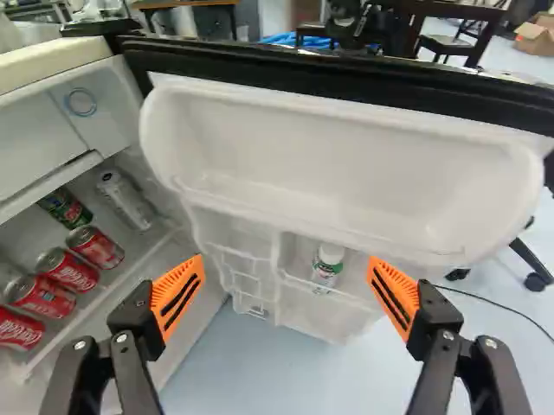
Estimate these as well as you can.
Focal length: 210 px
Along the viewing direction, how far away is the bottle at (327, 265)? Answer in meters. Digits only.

0.33

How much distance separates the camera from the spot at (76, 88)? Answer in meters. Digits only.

0.28

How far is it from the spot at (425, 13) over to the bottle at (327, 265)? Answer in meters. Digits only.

2.10

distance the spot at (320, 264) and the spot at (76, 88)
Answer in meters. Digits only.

0.44

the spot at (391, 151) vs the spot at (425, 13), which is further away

spot at (425, 13)

